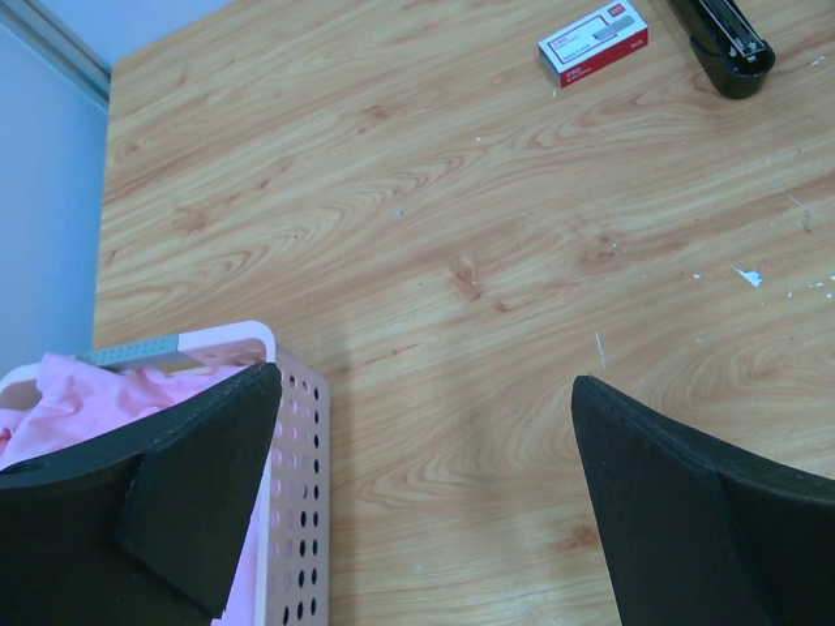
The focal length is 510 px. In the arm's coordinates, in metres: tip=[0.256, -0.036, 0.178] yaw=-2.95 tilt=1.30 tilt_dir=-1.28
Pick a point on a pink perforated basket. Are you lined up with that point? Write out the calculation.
Pink perforated basket: pixel (294, 521)
Spot straight below the gripper: (515, 460)
Gap right in the picture ≈ -0.109 m
Gap up in the picture ≈ -0.036 m
Picture right, in the arm's axes = (cos(yaw), sin(yaw)) = (cos(-2.95), sin(-2.95)) = (-0.982, -0.190)
Picture up, in the arm's axes = (-sin(yaw), cos(yaw)) = (0.190, -0.982)
Move = gap right × picture right + gap up × picture up = -0.109 × (-0.982, -0.190) + (-0.036) × (0.190, -0.982) = (0.100, 0.056) m
Goal = tip + move = (0.256, -0.036) + (0.100, 0.056) = (0.356, 0.020) m
Length of the move = √(0.100² + 0.056²) = 0.115 m
Lined up (within 0.02 m)? 0.115 ≥ 0.02, so no
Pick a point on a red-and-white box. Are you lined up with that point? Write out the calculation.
Red-and-white box: pixel (609, 33)
Spot straight below the gripper: (515, 460)
Gap right in the picture ≈ 0.086 m
Gap up in the picture ≈ 0.294 m
Picture right, in the arm's axes = (cos(yaw), sin(yaw)) = (cos(-2.95), sin(-2.95)) = (-0.982, -0.190)
Picture up, in the arm's axes = (-sin(yaw), cos(yaw)) = (0.190, -0.982)
Move = gap right × picture right + gap up × picture up = 0.086 × (-0.982, -0.190) + 0.294 × (0.190, -0.982) = (-0.029, -0.305) m
Goal = tip + move = (0.256, -0.036) + (-0.029, -0.305) = (0.227, -0.341) m
Length of the move = √((-0.029)² + (-0.305)²) = 0.306 m
Lined up (within 0.02 m)? 0.306 ≥ 0.02, so no
